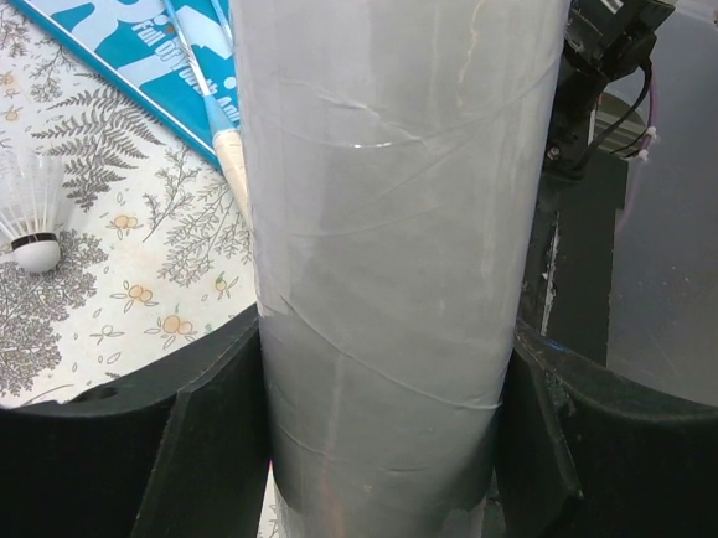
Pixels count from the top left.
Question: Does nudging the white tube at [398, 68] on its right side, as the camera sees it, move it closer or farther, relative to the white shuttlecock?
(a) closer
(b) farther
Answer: (a)

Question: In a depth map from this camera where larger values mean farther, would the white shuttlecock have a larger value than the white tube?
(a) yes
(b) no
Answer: (a)

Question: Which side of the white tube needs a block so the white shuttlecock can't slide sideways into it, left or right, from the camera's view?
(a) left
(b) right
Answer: (a)

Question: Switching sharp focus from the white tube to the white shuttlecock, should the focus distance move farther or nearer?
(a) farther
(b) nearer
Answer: (a)

